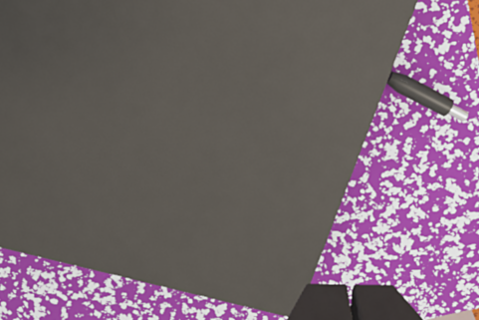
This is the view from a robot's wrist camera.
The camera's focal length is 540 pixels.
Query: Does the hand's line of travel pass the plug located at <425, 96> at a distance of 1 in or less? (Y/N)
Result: N
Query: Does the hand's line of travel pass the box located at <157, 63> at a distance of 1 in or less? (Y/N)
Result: N
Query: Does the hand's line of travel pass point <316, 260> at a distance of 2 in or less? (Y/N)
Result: N
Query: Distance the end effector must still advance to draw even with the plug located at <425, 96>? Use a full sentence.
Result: The forward distance from the fingertips along the gripper's axis to the plug located at <425, 96> is 7 in.
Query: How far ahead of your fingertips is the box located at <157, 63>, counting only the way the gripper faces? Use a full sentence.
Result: In the pointing direction, the distance still to close between the jaws and the box located at <157, 63> is 6 in.
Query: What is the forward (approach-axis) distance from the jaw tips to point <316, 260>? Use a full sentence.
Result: Along the tool axis, point <316, 260> sits beyond the tool tip by 6 in.
